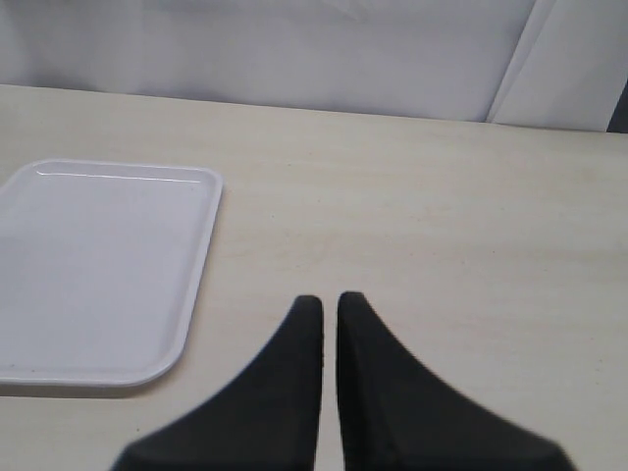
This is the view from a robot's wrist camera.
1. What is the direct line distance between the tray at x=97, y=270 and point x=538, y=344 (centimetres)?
34.8 centimetres
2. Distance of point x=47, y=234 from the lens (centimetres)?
42.5 centimetres
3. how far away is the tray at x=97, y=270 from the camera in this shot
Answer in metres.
0.393 metres
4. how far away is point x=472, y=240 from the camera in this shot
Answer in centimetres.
46.5 centimetres
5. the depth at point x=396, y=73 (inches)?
26.4 inches
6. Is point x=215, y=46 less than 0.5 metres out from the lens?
no
